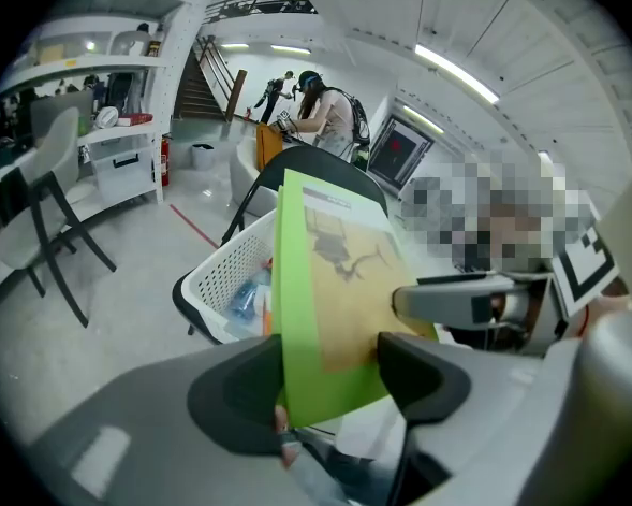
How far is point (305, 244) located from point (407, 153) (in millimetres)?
6635

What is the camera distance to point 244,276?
1.308 feet

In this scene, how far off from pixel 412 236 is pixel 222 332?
11.427 ft

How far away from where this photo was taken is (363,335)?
0.313 ft

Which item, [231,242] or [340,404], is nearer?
[340,404]

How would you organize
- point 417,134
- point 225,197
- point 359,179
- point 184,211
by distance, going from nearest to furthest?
point 359,179
point 184,211
point 225,197
point 417,134

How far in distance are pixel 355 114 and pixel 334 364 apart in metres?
1.72

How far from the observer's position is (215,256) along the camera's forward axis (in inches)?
9.54

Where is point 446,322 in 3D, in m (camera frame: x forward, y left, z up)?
(0.088, -0.091, -0.050)

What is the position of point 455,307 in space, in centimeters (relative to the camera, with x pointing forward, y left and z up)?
(8.3, -9.3, -3.7)

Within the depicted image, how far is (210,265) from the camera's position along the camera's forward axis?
0.785 feet

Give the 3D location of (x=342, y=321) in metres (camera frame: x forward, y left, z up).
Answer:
(0.096, -0.016, -0.043)

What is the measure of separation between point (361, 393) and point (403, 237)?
9.971ft

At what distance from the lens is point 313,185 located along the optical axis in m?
0.15

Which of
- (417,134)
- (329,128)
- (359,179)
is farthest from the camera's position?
(417,134)

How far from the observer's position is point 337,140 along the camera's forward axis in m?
1.28

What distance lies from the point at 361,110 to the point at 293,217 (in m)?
1.69

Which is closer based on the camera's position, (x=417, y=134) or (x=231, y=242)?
(x=231, y=242)

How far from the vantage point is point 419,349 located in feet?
0.18

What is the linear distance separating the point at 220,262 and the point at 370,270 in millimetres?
253

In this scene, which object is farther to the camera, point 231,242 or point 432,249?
point 432,249

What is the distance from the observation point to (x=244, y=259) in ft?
1.17

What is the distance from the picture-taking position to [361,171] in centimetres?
45.4
